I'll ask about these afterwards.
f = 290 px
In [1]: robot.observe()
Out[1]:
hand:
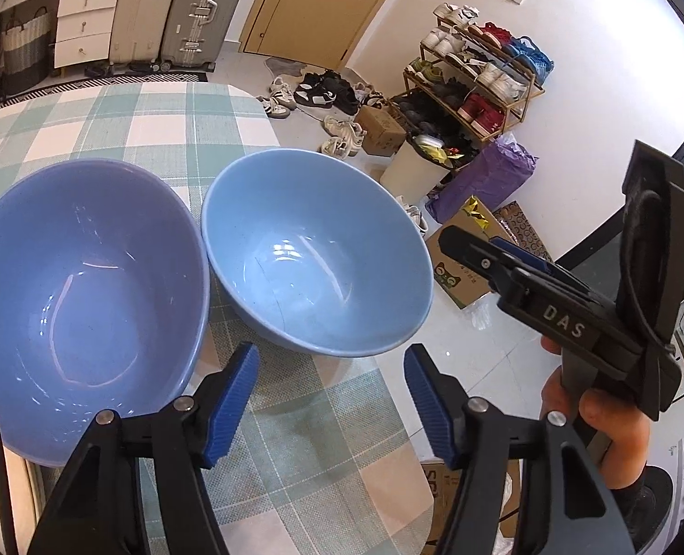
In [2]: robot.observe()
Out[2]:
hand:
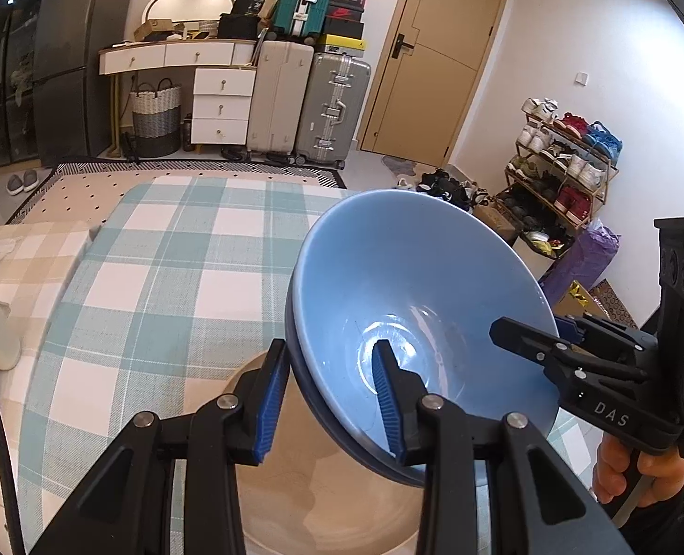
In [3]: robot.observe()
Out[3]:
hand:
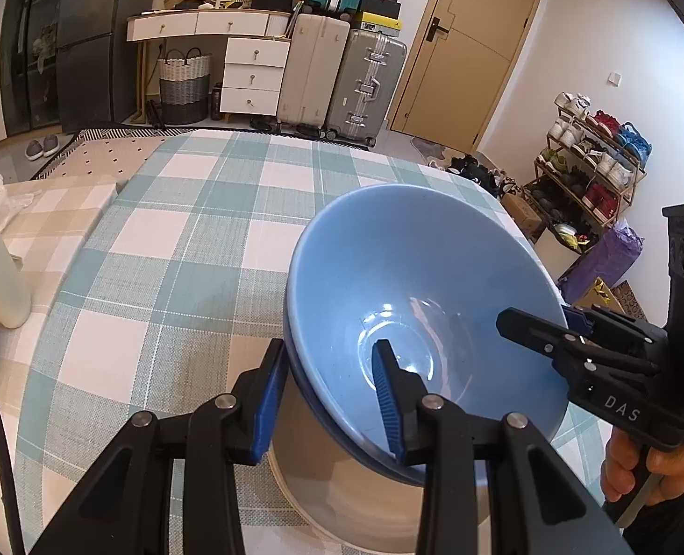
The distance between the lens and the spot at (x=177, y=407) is 196 mm.
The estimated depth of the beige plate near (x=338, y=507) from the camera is 168 mm.
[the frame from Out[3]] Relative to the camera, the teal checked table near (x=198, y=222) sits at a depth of 344 mm.
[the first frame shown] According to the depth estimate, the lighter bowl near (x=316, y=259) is 302 mm from the camera.
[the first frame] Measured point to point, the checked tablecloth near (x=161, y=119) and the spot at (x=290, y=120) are 1379 mm apart.
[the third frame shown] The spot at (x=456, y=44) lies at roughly 1974 mm from the camera.
